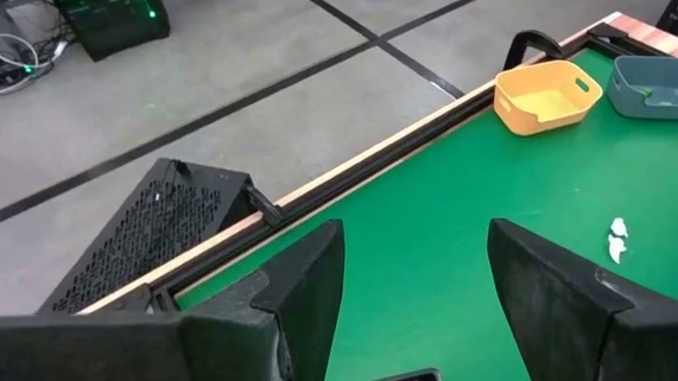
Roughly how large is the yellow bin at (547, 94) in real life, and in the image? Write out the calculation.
True span: about 17.4 cm
Edge pixels: (495, 108), (595, 82)
Span in pixels = sqrt((595 - 495)^2 + (108 - 82)^2) = 103 px
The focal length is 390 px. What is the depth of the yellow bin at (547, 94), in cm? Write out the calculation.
Depth = focal length * true span / span in pixels = 390 * 17.4 / 103 = 65.9 cm
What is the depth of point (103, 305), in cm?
43.1
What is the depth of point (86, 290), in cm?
76.3
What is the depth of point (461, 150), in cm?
60.4
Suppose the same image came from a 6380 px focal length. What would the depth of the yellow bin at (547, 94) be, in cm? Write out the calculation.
Depth = focal length * true span / span in pixels = 6380 * 17.4 / 103 = 1077.8 cm
